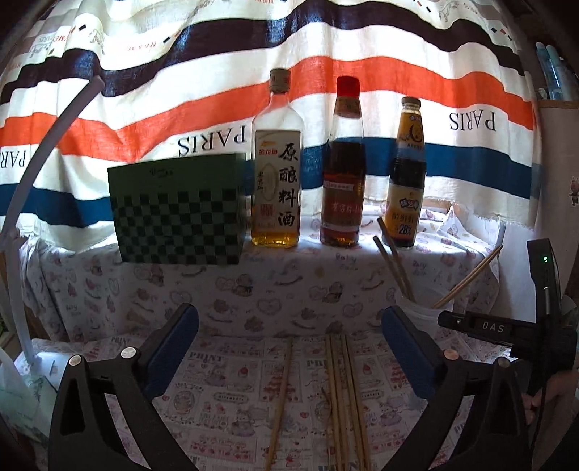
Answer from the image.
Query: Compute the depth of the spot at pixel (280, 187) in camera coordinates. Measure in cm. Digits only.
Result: 28.4
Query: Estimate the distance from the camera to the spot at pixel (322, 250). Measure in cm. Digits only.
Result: 30.8
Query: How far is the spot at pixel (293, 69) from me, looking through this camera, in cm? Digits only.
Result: 26.3
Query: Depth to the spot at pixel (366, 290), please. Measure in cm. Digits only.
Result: 32.2
